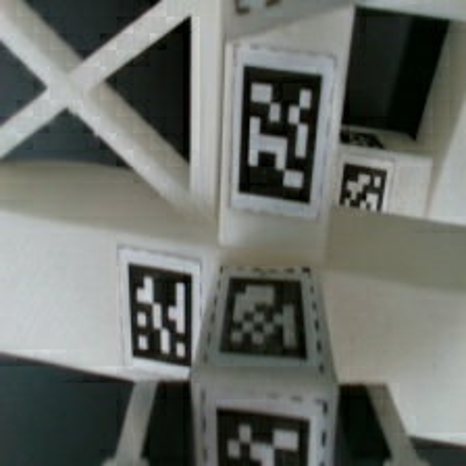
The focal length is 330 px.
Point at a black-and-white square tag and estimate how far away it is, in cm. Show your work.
Position in the image: (281, 98)
Edges: (233, 128), (324, 137)
Size in pixels = √((324 − 233)² + (137 − 128)²) = 91 px
Real size ≈ 2.4 cm
Depth = focal length × real size / size in pixels = 330 × 2.4 / 91 = 8.7 cm
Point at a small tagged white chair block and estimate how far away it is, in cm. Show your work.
Position in the image: (265, 385)
Edges: (194, 367), (331, 367)
Size in pixels = 331 − 194 = 137 px
Real size ≈ 2.7 cm
Depth = focal length × real size / size in pixels = 330 × 2.7 / 137 = 6.5 cm
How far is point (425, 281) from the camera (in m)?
0.09
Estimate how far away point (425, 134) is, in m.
0.17
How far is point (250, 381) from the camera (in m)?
0.06
